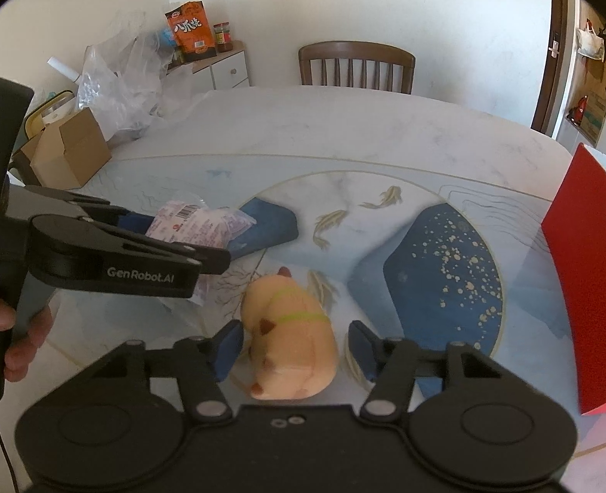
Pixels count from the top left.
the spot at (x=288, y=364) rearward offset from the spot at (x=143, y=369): 4.4 centimetres
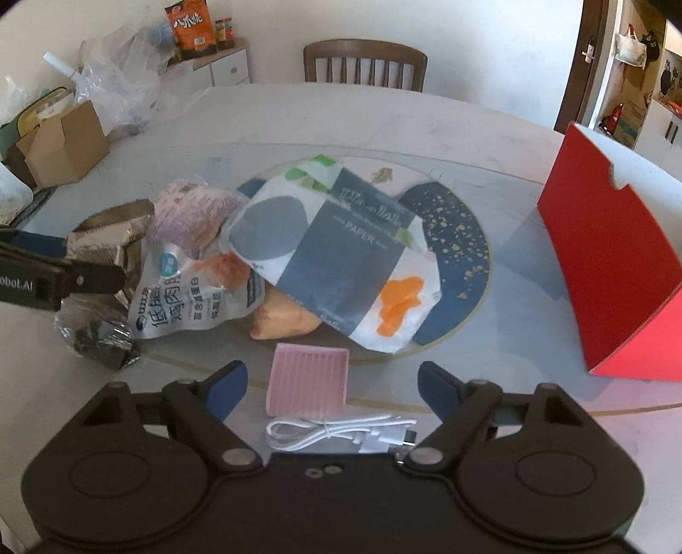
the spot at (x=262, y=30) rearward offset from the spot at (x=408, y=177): 59.7 centimetres
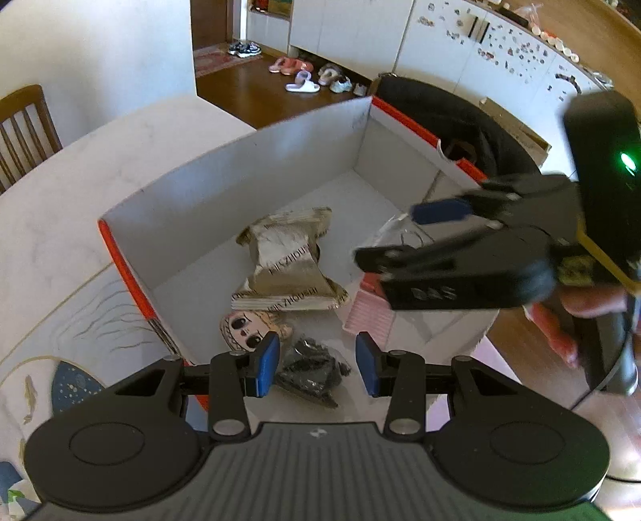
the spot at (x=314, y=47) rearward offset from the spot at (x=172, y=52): 100.9 centimetres
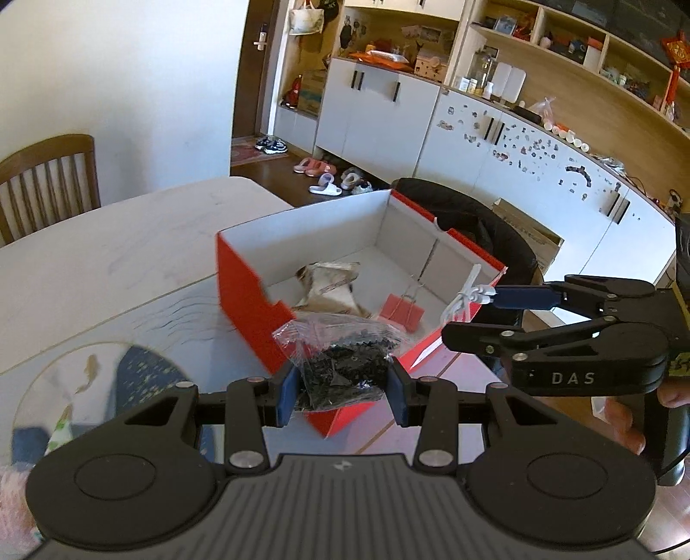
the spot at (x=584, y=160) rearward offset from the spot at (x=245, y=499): 117.5 centimetres
